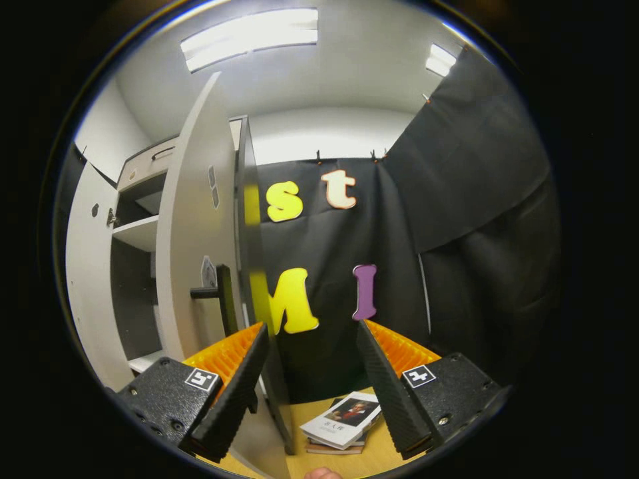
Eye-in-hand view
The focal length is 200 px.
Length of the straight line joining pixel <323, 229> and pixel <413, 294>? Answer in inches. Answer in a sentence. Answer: As the crow flies, pixel <323, 229> to pixel <413, 294> is 21.8 in.
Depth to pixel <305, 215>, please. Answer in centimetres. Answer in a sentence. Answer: Pixel <305, 215> lies at roughly 86.1 cm from the camera.
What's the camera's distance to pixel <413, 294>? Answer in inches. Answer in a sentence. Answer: The camera is separated from pixel <413, 294> by 33.9 in.
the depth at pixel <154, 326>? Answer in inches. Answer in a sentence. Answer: Pixel <154, 326> appears at a camera distance of 19.9 in.
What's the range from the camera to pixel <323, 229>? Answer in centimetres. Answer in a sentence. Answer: Seen from the camera, pixel <323, 229> lies at a depth of 84.8 cm.
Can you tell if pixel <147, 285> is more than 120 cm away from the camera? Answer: No.
